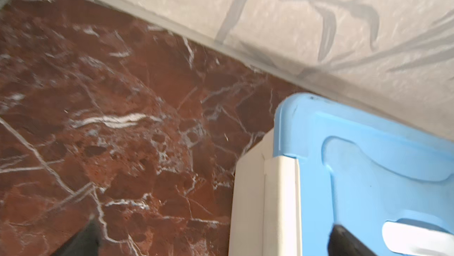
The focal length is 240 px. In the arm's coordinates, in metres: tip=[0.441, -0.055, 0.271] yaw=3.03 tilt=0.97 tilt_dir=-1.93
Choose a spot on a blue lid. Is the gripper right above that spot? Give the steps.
Blue lid: pixel (379, 171)
Where the gripper would land: (142, 236)
Offset right in the image ≈ 0.216 m
Offset up in the image ≈ 0.055 m
Image right, in the arm's axes = (cos(yaw), sin(yaw)) = (cos(3.03), sin(3.03)) = (-0.994, 0.111)
Image up, in the arm's axes = (-sin(yaw), cos(yaw)) = (-0.111, -0.994)
Move = offset right * image right + offset up * image up = 0.216 * (-0.994, 0.111) + 0.055 * (-0.111, -0.994) = (-0.221, -0.031) m
Goal = tip + move = (0.441, -0.055) + (-0.221, -0.031) = (0.220, -0.086) m
Length of the move = sqrt((-0.221)^2 + (-0.031)^2) = 0.223 m
Lined up (within 0.02 m)? 0.223 >= 0.02, so no
